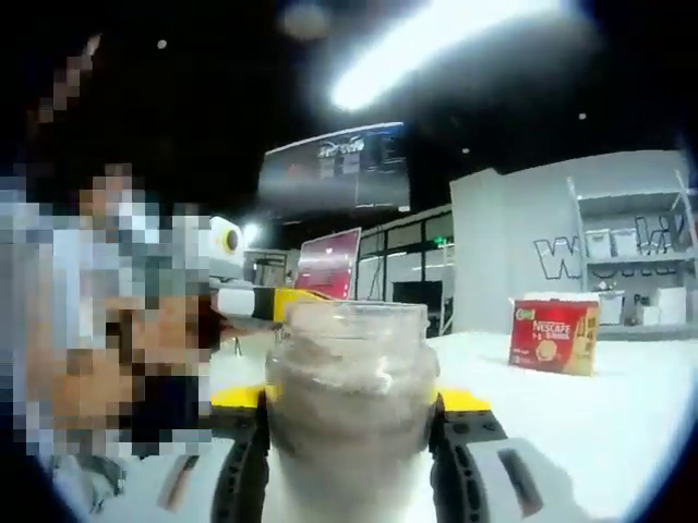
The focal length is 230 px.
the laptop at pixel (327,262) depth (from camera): 777 millimeters
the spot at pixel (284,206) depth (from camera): 800 millimeters
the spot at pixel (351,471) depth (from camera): 63 millimeters
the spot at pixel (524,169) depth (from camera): 2070 millimeters
